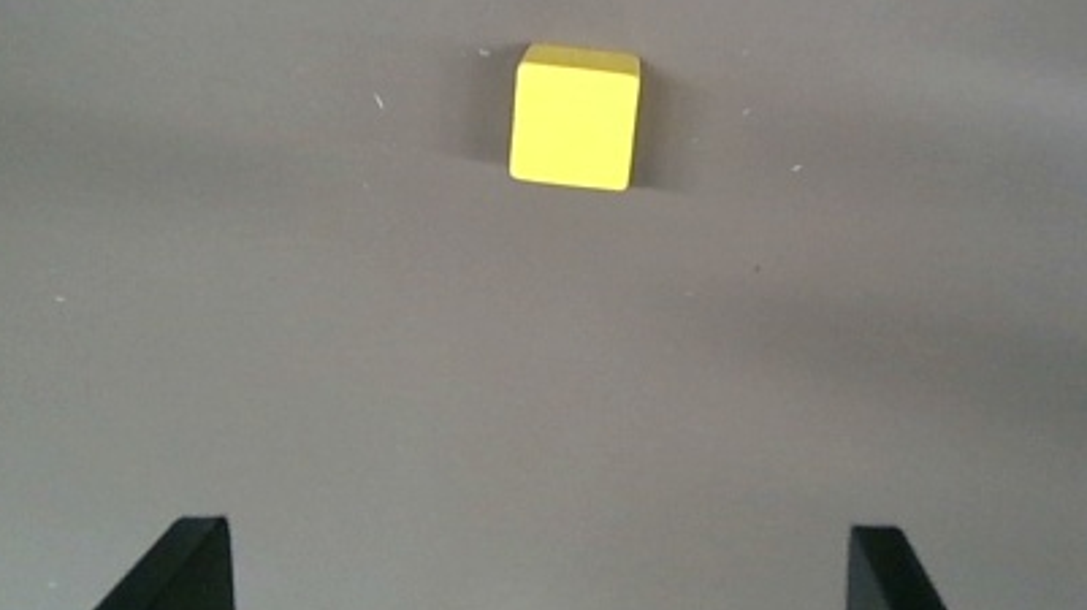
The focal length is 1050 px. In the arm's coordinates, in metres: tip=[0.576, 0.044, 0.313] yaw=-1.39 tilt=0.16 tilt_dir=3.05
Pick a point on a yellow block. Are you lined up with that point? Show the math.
Yellow block: pixel (573, 136)
Going straight down, the gripper lands at: (613, 139)
Gap right in the image ≈ -0.016 m
Gap up in the image ≈ 0.001 m
Image right, in the arm's axes = (cos(yaw), sin(yaw)) = (cos(-1.39), sin(-1.39)) = (0.180, -0.984)
Image up, in the arm's axes = (-sin(yaw), cos(yaw)) = (0.984, 0.180)
Move = gap right × image right + gap up × image up = -0.016 × (0.180, -0.984) + 0.001 × (0.984, 0.180) = (-0.002, 0.016) m
Target = tip + move = (0.576, 0.044) + (-0.002, 0.016) = (0.574, 0.060) m
Length of the move = √((-0.002)² + 0.016²) = 0.016 m
Lined up (within 0.02 m)? 0.016 < 0.02, so yes
